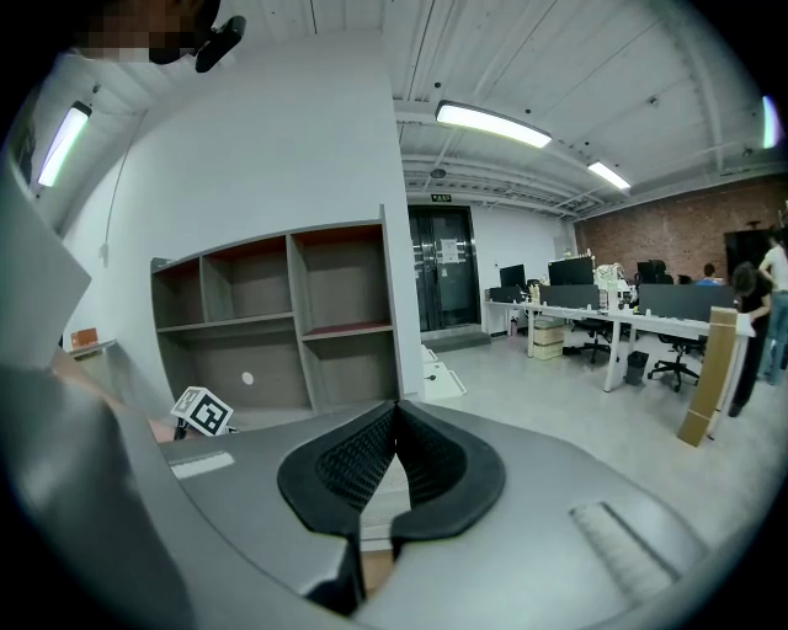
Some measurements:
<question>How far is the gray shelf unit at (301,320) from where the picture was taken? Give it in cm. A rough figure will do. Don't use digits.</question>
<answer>forty-seven centimetres</answer>
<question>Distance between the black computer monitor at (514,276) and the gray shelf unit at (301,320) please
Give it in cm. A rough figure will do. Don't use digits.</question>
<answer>three hundred sixteen centimetres</answer>
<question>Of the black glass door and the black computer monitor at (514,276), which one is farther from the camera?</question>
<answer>the black glass door</answer>
